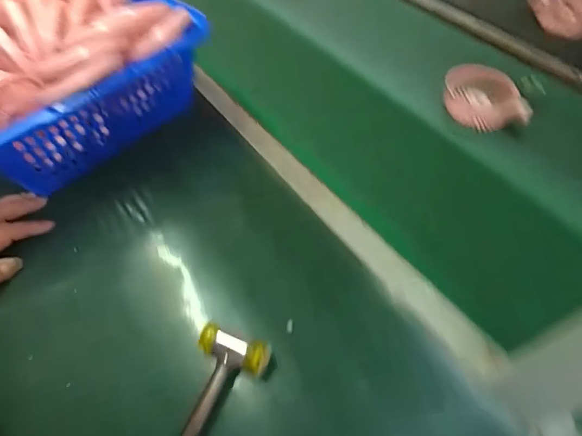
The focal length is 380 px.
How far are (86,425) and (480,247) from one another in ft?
1.34

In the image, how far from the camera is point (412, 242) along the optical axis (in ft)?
1.34

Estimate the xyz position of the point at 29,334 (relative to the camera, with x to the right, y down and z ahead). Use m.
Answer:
(-0.234, 0.105, 0.353)

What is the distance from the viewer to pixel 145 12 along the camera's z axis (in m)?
0.38

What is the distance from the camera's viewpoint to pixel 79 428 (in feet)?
1.10

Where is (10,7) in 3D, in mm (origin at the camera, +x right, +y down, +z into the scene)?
(-274, -207, 386)

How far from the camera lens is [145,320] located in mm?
373

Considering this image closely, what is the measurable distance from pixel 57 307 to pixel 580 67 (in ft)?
2.50

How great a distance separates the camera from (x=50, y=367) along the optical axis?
34.7cm

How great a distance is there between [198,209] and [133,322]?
131 millimetres

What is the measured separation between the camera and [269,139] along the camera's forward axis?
0.48 meters

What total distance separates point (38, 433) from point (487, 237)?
45.3 cm

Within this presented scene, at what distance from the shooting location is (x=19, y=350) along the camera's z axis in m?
0.35

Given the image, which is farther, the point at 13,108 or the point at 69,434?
the point at 13,108

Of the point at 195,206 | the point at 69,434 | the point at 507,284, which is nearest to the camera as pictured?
the point at 69,434

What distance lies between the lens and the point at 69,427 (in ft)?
1.09

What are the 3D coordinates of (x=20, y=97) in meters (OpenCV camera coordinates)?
(-0.257, -0.115, 0.376)

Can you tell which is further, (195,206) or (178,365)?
(195,206)

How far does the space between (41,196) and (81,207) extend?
53mm

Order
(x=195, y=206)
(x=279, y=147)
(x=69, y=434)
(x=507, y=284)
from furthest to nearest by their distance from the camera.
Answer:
(x=279, y=147)
(x=195, y=206)
(x=507, y=284)
(x=69, y=434)

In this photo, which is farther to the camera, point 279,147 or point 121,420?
point 279,147

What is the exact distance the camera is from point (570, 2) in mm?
628

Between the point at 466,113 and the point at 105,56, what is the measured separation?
429mm
